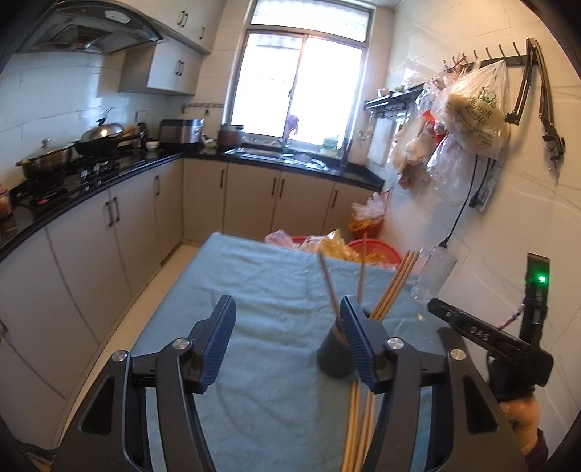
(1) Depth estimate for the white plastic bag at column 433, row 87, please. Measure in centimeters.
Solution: Maybe 58.9 cm.
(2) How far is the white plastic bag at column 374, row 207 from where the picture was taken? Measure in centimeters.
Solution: Close to 127.2 cm.
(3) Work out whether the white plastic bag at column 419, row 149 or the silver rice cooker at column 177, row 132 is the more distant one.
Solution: The silver rice cooker lies farther out.
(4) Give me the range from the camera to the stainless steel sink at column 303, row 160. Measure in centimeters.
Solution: Maybe 156.8 cm.
